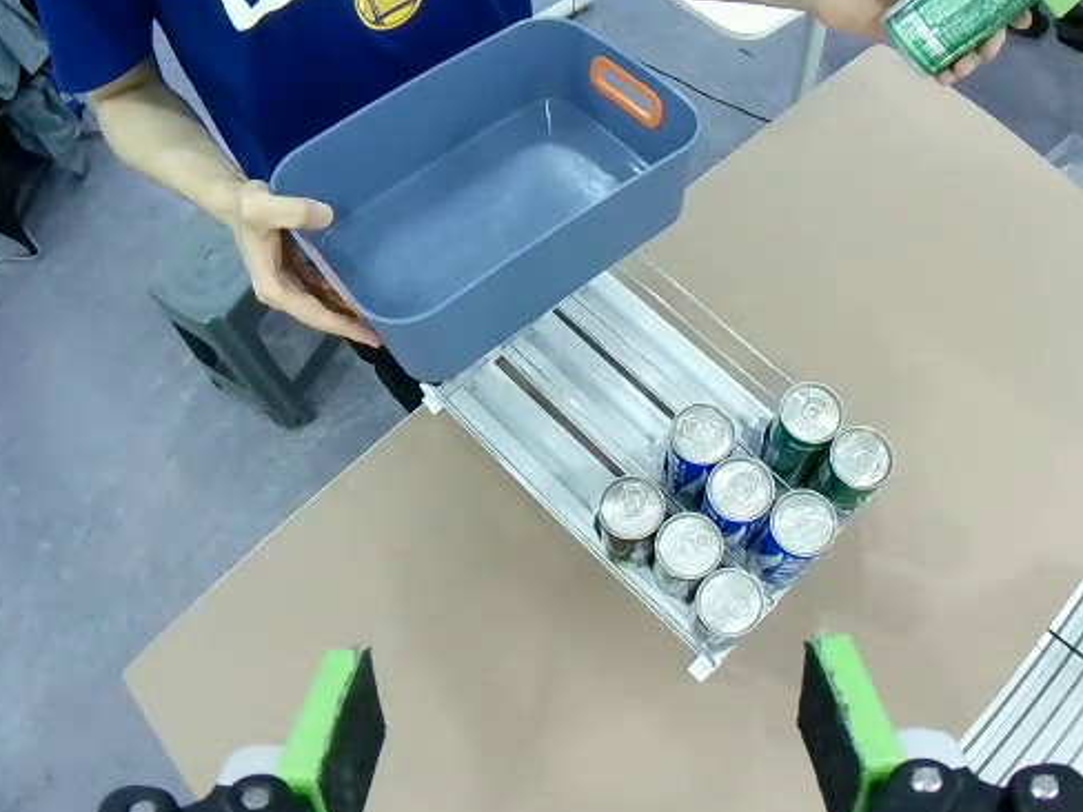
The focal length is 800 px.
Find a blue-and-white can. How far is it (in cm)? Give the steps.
Position in the image: (802, 524)
Edges: (770, 516), (813, 559)
Size in pixels = √((813 − 770)² + (559 − 516)²) = 61 px
Physical size ≈ 4.6 cm
Distance from the camera = focal length × physical size / size in pixels = 800 × 4.6 / 61 = 60.3 cm
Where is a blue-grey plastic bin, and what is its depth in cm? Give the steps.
Position in the image: (527, 163)
Edges: (339, 288), (648, 71)
Size in pixels = √((648 − 339)² + (288 − 71)²) = 378 px
Physical size ≈ 29.3 cm
Distance from the camera = focal length × physical size / size in pixels = 800 × 29.3 / 378 = 62.0 cm
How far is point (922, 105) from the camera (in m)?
0.906
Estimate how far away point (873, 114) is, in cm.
90.1
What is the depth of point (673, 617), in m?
0.691
